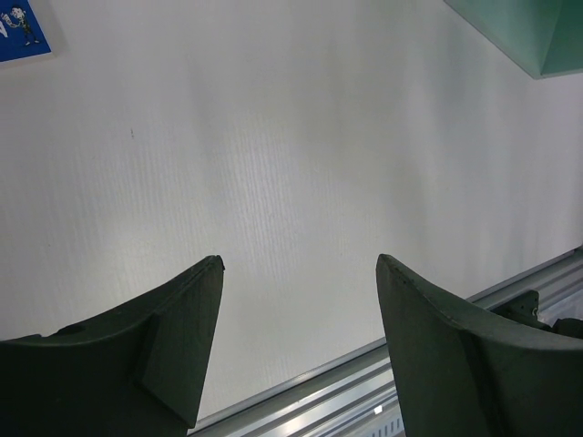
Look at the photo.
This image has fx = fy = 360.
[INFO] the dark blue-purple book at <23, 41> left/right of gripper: left
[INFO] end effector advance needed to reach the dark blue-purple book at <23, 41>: 137 mm
